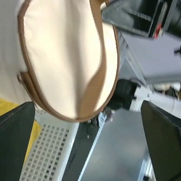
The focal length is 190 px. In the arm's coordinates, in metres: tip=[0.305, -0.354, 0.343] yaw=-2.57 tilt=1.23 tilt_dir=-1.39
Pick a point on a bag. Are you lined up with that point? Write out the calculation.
Bag: at (59, 47)
Going straight down, the gripper lands at: (54, 107)
Gap right in the picture ≈ -0.002 m
Gap up in the picture ≈ 0.058 m
Picture right, in the arm's axes = (cos(yaw), sin(yaw)) = (cos(-2.57), sin(-2.57)) = (-0.841, -0.541)
Picture up, in the arm's axes = (-sin(yaw), cos(yaw)) = (0.541, -0.841)
Move = gap right · picture right + gap up · picture up = -0.002 · (-0.841, -0.541) + 0.058 · (0.541, -0.841) = (0.033, -0.048) m
Goal = tip + move = (0.305, -0.354) + (0.033, -0.048) = (0.338, -0.402) m
Distance to move = √(0.033² + (-0.048)²) = 0.058 m
Lined up (within 0.02 m)? 0.058 ≥ 0.02, so no
